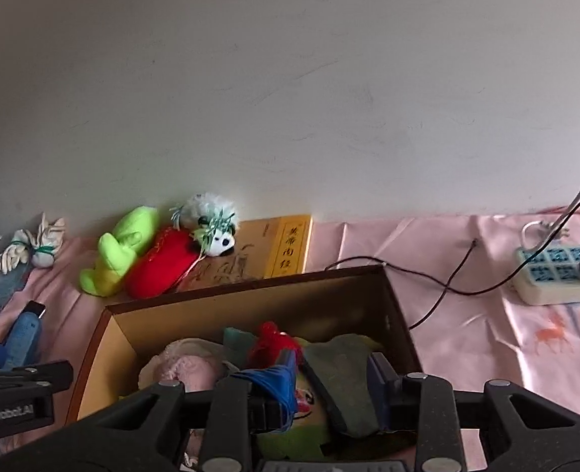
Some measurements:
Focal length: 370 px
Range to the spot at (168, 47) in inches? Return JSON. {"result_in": 20.5}
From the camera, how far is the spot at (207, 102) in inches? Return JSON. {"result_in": 22.4}
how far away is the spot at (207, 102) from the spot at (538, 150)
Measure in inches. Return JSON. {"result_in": 21.9}
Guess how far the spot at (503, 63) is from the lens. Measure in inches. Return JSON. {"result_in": 18.1}
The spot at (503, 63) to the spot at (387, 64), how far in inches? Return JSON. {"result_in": 7.2}
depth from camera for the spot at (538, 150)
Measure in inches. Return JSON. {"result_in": 20.6}
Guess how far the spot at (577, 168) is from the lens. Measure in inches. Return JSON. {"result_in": 20.5}
